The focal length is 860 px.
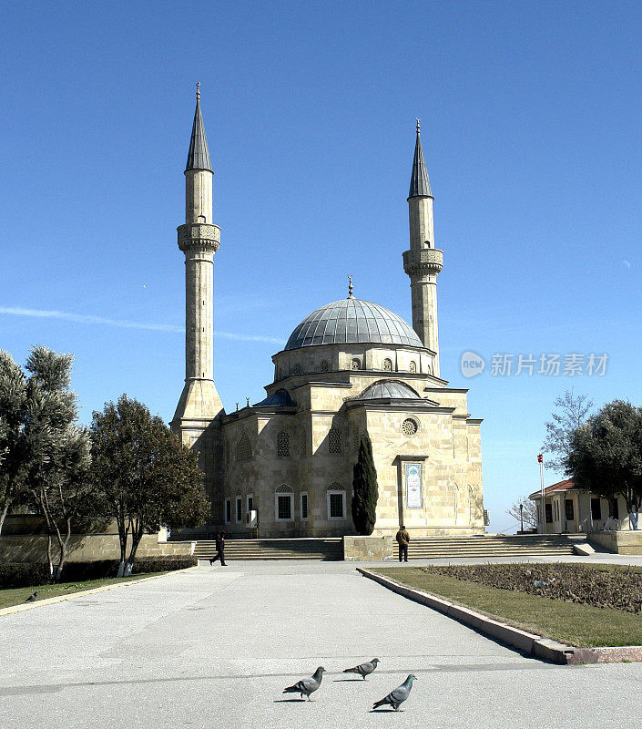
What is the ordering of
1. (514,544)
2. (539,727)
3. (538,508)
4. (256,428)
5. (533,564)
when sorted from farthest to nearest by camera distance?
(538,508) > (256,428) > (514,544) > (533,564) > (539,727)

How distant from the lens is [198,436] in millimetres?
42250

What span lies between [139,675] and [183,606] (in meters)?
6.63

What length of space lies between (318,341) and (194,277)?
700 centimetres

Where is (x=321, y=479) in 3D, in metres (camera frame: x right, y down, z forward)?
(0.04, 5.19, 38.66)

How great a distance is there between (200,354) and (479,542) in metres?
16.6

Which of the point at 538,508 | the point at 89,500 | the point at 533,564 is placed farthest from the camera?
the point at 538,508

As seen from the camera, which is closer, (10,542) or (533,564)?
(533,564)

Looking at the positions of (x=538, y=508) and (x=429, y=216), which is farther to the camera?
(x=538, y=508)

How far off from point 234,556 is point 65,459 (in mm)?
10390

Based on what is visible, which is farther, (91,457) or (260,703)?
(91,457)

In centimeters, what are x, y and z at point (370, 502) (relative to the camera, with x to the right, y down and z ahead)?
(202, 566, 3519)

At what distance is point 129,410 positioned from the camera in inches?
1092

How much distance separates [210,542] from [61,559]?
7.89 m

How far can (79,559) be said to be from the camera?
3027 centimetres

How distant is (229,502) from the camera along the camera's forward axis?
1660 inches

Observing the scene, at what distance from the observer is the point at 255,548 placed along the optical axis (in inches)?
1276

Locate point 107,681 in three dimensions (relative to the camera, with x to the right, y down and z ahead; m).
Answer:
(-1.78, 2.63, 7.12)

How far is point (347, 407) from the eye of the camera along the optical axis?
39.5 m

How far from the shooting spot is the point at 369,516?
115ft

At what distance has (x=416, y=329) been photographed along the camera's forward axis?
46.9 metres

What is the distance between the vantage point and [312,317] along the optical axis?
4578cm

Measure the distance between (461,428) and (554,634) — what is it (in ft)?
108
